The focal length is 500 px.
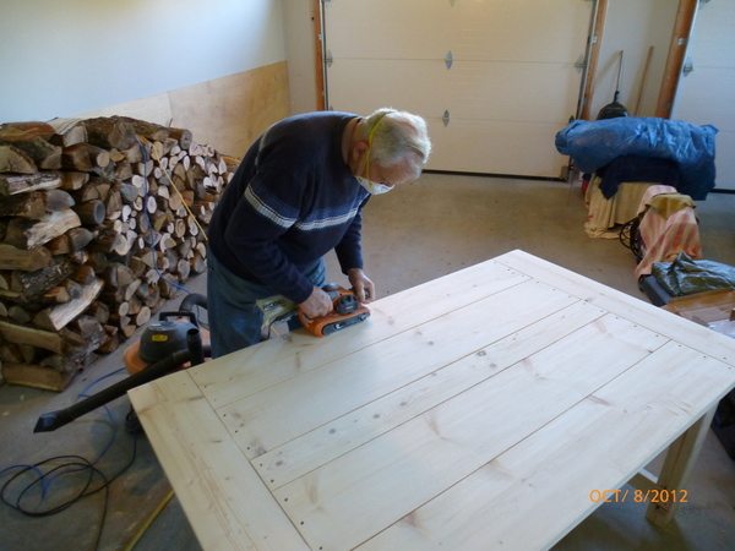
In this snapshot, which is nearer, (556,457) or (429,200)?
(556,457)

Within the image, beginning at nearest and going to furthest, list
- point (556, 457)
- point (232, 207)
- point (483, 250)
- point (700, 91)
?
point (556, 457) → point (232, 207) → point (483, 250) → point (700, 91)

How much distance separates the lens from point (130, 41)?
2.89 metres

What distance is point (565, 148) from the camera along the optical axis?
4.09 meters

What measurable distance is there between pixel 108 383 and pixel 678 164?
390cm

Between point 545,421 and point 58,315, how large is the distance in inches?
77.6

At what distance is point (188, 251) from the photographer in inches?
118

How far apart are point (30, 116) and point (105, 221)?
2.00 ft

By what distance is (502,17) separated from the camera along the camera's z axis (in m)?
4.58

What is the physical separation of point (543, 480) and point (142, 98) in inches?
120

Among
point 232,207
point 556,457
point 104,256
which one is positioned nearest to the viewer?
point 556,457

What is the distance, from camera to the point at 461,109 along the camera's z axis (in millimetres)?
5000

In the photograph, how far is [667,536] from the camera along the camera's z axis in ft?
5.26

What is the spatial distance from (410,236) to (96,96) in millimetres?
2204

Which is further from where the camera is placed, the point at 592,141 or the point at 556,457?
the point at 592,141

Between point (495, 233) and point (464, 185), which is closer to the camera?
point (495, 233)

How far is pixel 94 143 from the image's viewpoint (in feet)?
7.39

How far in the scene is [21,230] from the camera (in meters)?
1.91

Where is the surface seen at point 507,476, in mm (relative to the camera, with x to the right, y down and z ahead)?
(280, 402, 998)

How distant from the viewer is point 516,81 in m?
4.78

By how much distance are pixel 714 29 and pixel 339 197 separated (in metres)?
4.47

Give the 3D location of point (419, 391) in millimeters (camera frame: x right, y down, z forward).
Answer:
(129, 286, 1238)

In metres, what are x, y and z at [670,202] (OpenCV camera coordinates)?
(1.87, -0.45, 3.08)
